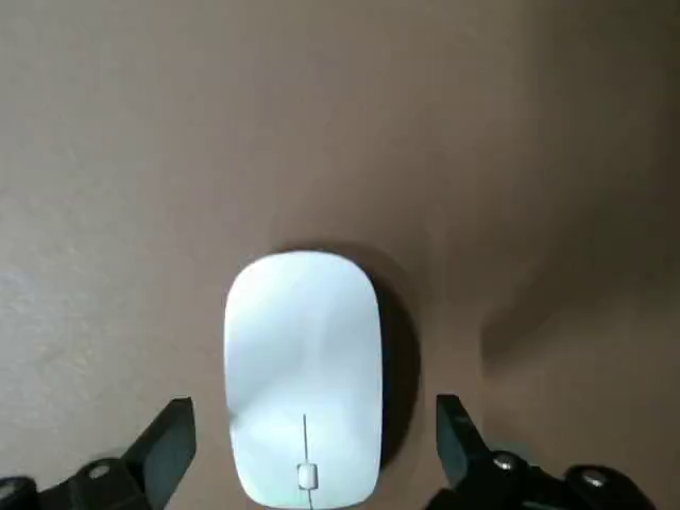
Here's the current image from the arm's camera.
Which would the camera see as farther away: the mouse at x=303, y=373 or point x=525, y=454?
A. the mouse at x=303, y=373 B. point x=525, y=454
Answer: B
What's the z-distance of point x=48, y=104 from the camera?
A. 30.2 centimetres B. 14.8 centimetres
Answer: B
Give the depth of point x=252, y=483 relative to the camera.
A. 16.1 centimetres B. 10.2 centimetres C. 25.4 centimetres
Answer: A
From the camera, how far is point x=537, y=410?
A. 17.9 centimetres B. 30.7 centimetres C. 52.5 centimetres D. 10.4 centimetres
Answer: A
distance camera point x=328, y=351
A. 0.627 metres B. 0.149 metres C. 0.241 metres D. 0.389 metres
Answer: B
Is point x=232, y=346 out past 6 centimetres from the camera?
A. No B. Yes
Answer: B
